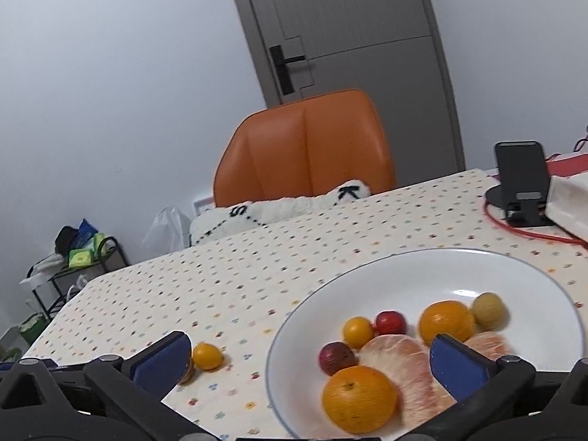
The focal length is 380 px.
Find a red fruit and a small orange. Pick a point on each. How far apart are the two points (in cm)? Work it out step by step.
Red fruit: at (335, 357), depth: about 24.6 cm
Small orange: at (360, 400), depth: about 19.6 cm
Gap in the image plane: about 1.6 cm
Depth gap = 24.6 - 19.6 = 5.0 cm
Total distance = sqrt(gap in the image plane^2 + depth gap^2) = sqrt(1.6^2 + 5.0^2) = 5.2 cm
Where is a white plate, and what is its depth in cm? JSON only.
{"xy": [543, 332], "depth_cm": 20.8}
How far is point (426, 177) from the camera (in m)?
1.81
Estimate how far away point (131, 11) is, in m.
1.42
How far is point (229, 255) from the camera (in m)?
0.53
